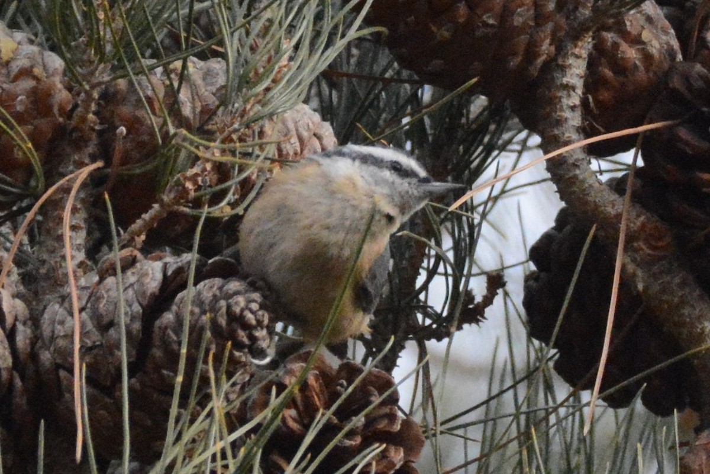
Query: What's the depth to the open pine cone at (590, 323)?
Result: 446mm
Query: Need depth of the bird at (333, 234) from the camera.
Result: 435mm
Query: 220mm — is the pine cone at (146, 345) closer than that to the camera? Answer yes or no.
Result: No
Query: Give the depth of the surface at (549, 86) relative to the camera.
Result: 436mm
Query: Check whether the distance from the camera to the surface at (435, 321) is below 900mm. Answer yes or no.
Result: Yes
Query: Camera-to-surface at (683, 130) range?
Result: 420mm
